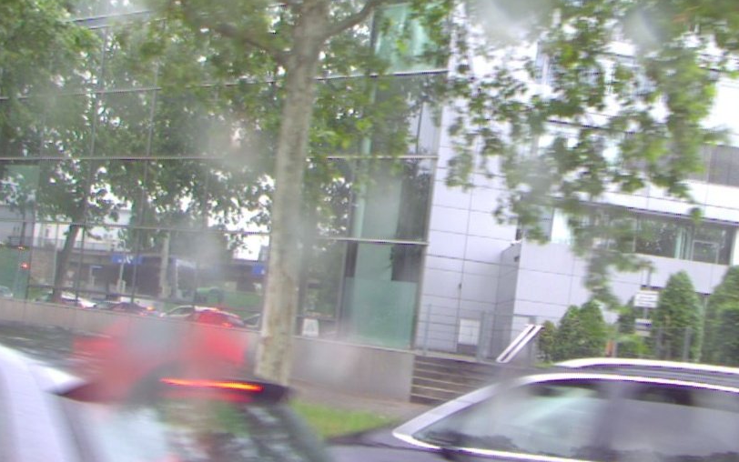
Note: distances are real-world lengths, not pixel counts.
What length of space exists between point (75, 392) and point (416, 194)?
21016 mm

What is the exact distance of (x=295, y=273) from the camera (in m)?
11.7

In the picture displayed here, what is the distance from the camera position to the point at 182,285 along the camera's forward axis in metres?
25.6

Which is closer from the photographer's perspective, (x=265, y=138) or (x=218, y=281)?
(x=265, y=138)

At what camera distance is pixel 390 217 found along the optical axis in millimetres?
45558

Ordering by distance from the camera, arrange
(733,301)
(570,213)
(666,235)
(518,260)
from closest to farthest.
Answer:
(570,213)
(733,301)
(518,260)
(666,235)

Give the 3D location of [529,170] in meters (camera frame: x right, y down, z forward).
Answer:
(1.85, -0.67, 10.47)

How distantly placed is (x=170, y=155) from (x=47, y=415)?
3104 centimetres

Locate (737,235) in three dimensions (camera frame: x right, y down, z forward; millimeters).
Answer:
(19109, 150, 45772)

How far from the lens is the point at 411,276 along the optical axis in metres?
23.0

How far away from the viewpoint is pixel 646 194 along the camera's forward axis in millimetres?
10595

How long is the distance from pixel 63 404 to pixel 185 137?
30.9 meters

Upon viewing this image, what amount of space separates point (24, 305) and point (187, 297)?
24.2 ft

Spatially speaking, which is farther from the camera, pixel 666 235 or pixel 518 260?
pixel 666 235

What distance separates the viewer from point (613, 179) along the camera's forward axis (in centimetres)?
1062

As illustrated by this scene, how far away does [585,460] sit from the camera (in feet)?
15.2

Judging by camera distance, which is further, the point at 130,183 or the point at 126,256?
the point at 130,183

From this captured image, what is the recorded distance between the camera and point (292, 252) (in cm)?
1170

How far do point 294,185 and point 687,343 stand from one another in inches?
507

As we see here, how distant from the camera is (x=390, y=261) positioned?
4542cm

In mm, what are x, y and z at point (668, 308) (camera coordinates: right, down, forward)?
(7214, 1773, 21185)

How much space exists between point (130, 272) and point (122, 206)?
15.5m

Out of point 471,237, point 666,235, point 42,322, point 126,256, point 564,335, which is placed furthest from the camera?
point 666,235
